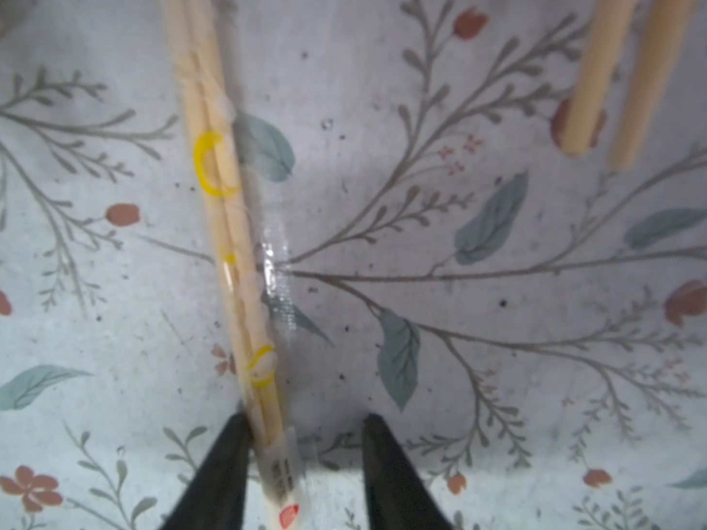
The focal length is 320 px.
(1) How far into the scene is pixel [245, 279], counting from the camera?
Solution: 3.2 inches from the camera.
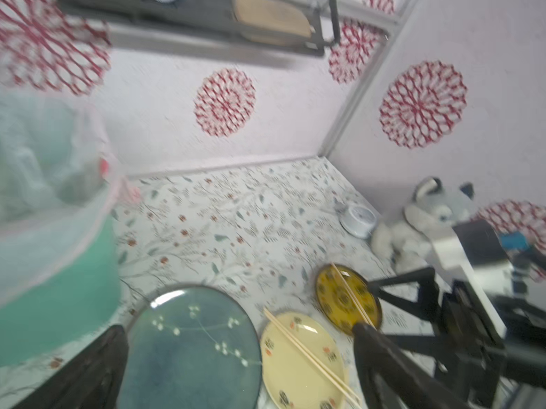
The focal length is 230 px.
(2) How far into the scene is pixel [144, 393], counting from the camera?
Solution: 11.6 inches from the camera.
